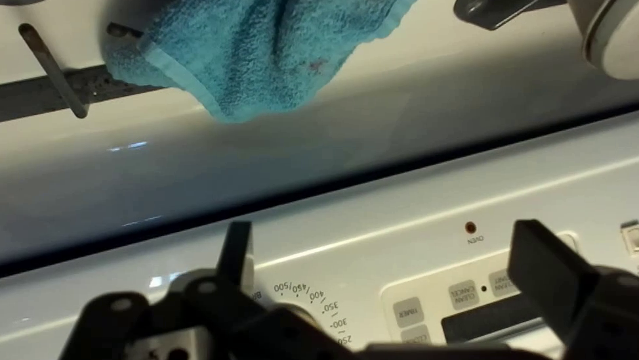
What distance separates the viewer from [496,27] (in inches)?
14.34

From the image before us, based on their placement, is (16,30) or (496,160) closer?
(16,30)

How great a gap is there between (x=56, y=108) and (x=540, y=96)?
0.378 metres

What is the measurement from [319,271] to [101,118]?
190mm

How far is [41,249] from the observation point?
0.351 metres

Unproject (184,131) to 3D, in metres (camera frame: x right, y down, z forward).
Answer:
(-0.105, -0.038, 0.369)

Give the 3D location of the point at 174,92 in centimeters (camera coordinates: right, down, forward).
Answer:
(-10.4, -6.3, 34.1)

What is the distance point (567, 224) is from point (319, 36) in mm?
217

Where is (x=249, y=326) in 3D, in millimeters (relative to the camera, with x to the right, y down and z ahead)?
(-14, 29, 93)

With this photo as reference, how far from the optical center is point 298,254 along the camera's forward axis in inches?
12.06

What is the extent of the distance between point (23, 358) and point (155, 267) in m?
0.093

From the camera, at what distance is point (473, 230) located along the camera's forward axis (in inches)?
12.86

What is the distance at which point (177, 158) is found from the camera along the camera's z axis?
375mm

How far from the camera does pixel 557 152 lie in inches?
13.81

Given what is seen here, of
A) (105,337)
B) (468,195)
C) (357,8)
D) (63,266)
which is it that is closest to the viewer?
(105,337)

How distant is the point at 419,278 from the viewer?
0.316 meters

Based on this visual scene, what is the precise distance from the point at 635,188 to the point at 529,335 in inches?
5.25

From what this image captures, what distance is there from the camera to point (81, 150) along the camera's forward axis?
1.155 feet

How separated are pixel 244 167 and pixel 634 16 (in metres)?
0.266

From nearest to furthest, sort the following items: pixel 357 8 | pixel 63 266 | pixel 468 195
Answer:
pixel 357 8, pixel 63 266, pixel 468 195

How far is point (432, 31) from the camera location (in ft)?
1.220

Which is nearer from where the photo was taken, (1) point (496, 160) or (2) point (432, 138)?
(1) point (496, 160)
